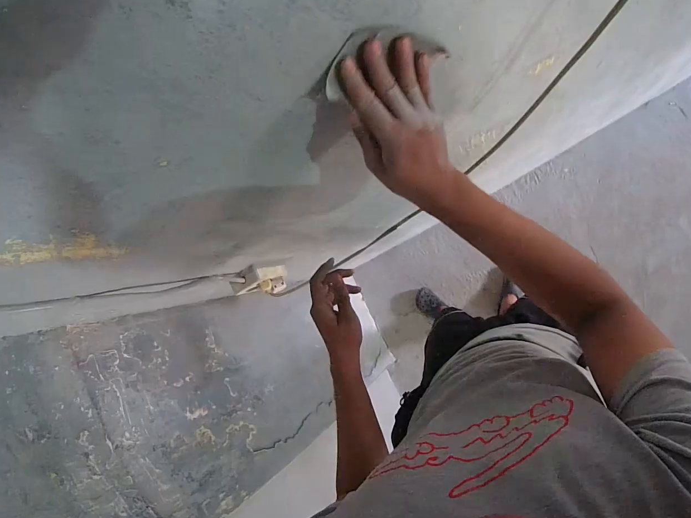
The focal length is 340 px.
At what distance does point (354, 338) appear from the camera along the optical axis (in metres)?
0.49

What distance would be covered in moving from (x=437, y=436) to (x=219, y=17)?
40.8cm

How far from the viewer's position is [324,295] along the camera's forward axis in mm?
494

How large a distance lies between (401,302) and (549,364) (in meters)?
1.17

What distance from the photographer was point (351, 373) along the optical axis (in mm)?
486

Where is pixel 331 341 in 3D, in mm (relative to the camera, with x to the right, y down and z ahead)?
(-21, 121, 494)

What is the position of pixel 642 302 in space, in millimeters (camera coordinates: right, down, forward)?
(1247, 224, 1042)

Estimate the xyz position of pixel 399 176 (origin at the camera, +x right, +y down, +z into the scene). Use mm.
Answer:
(51, -78, 316)

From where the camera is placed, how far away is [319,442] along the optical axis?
34.75 inches

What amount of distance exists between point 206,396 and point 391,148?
0.69m

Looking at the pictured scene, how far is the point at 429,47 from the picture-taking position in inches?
10.08

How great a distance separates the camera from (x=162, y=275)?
519mm

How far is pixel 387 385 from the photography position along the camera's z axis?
4.544ft

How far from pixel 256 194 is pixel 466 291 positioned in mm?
1203

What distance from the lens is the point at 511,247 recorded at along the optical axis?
32.8cm

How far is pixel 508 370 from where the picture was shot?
14.63 inches

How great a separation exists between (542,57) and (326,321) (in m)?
0.48

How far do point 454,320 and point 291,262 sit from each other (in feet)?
1.41
